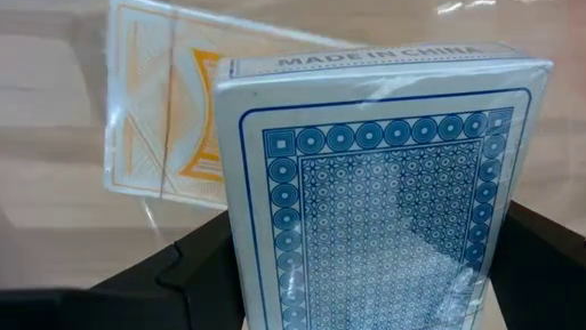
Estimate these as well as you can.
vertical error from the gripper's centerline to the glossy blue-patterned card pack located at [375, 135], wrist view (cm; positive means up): 3
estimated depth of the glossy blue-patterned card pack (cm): 7
